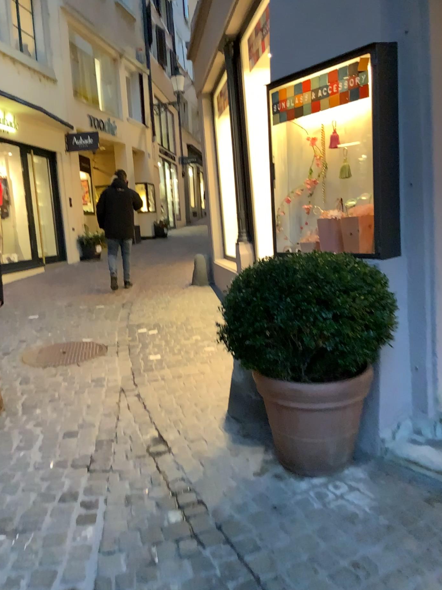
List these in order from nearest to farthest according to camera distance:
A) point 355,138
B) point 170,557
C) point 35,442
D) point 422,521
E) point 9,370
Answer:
point 170,557, point 422,521, point 355,138, point 35,442, point 9,370

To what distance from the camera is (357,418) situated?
237cm

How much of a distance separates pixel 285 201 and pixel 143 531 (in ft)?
6.35

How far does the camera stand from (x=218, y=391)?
3.41 meters

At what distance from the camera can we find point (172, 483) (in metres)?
2.36

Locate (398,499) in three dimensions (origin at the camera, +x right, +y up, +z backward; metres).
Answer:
(0.74, -0.85, -2.15)

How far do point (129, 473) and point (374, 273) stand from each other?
1.48m

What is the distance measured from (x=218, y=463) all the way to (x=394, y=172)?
1614mm

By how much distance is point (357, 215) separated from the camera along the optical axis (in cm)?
254

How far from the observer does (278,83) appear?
2784 mm

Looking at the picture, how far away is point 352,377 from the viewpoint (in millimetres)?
2273

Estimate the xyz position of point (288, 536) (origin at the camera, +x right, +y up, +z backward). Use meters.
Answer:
(0.25, -0.91, -1.95)

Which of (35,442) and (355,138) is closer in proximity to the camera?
(355,138)

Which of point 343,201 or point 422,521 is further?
point 343,201

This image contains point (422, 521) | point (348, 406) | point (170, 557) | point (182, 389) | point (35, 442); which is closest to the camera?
point (170, 557)

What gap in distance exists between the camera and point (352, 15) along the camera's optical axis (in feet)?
7.81

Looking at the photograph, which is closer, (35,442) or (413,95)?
(413,95)

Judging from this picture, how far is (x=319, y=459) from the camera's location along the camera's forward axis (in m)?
2.31

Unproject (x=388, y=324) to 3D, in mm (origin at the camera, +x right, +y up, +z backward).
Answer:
(746, -129, -2275)

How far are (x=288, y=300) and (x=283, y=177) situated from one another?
4.00 feet

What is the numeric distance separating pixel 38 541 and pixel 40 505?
255mm

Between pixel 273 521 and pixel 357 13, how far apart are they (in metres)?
2.27

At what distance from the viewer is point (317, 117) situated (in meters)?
2.78
